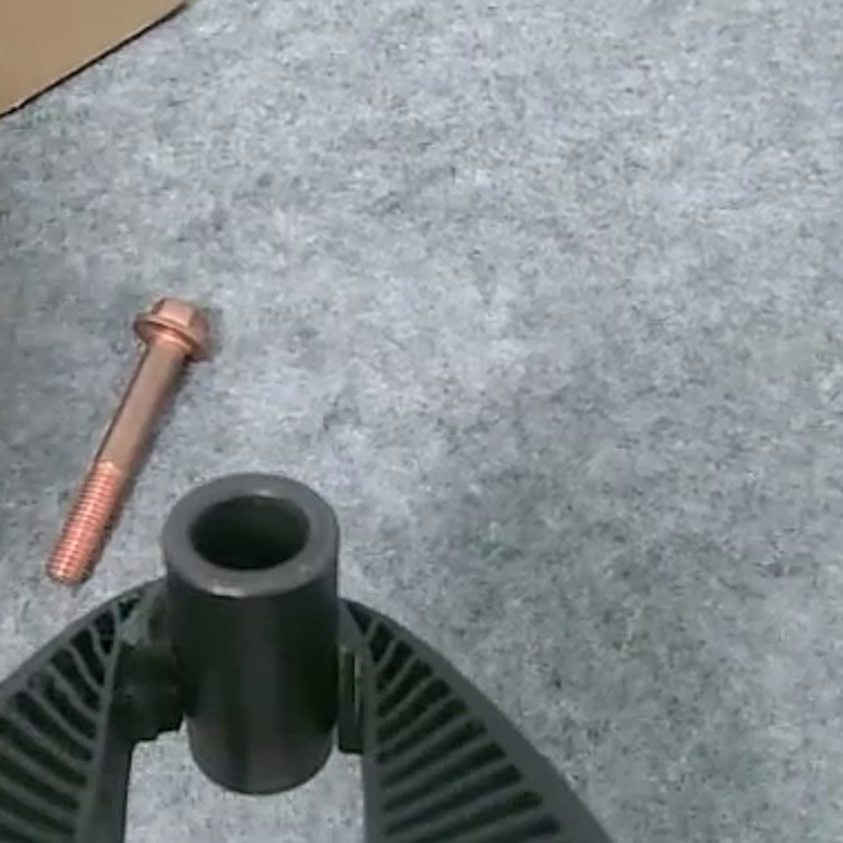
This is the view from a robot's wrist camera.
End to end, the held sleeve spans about 4.1 centimeters.
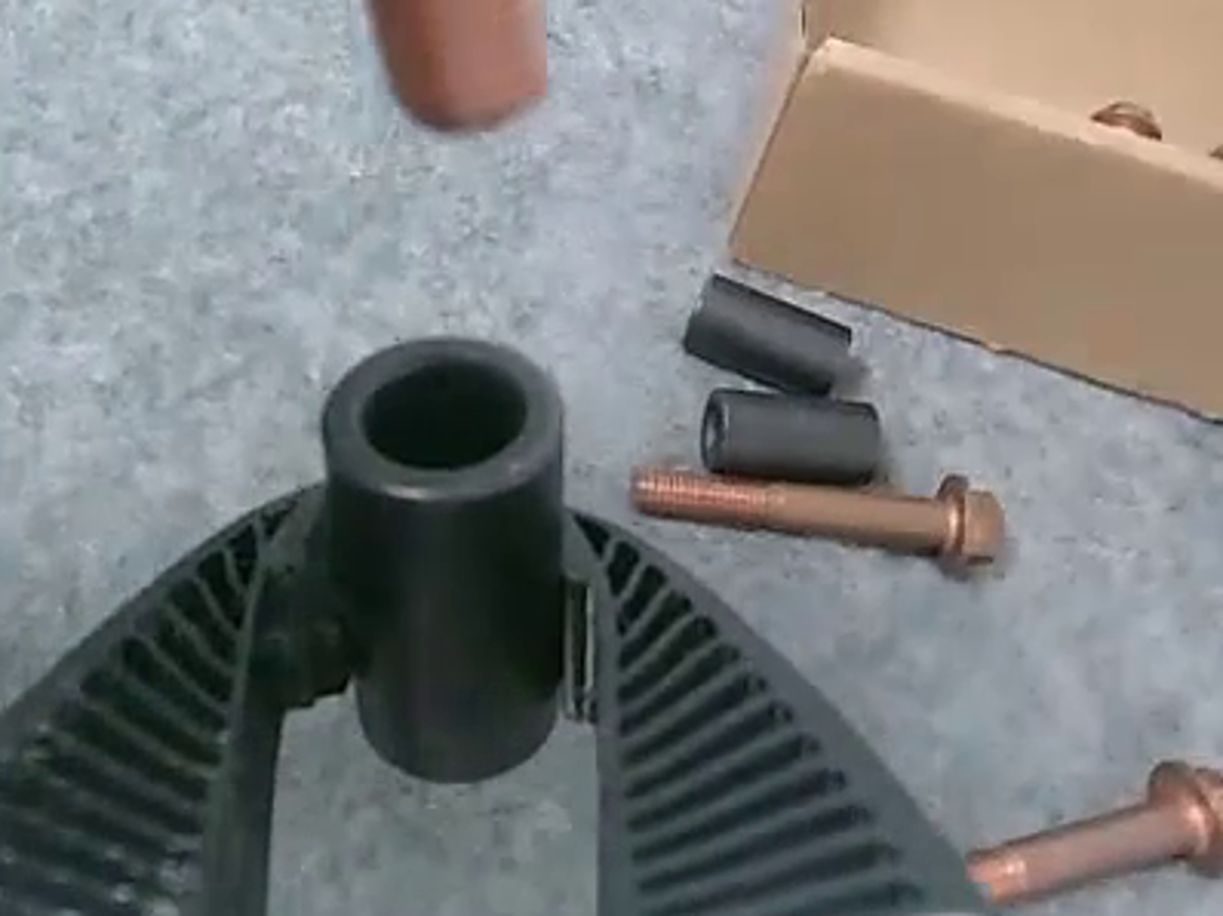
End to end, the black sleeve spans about 4.2 centimeters.
